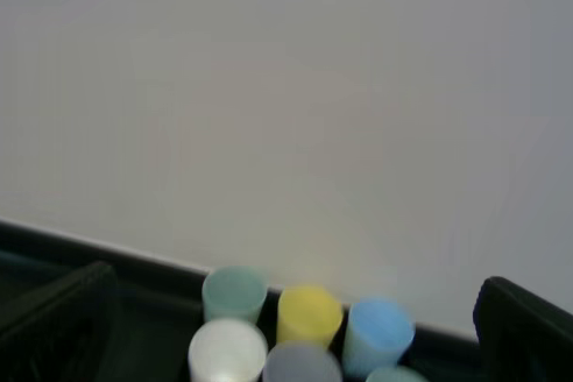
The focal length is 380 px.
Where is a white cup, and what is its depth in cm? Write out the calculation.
Position in the image: (227, 356)
Edges: (189, 352), (266, 352)
Apparent size = 266 - 189 = 77 px
Real size: about 7.7 cm
Distance = focal length * real size / apparent size = 380 * 7.7 / 77 = 38.0 cm
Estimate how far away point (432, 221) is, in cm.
42.8
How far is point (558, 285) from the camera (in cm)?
43.9
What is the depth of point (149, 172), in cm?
47.7
